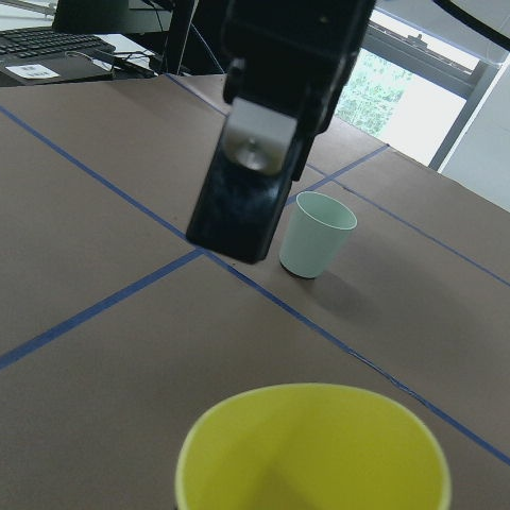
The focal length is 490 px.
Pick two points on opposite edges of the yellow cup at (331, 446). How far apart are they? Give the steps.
True size ≈ 9.3 cm
Opposite edges: (183, 446), (439, 446)
Apparent size = 439 - 183 = 256 px
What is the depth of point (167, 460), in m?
0.349
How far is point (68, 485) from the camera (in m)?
0.311
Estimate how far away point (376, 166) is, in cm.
103.9
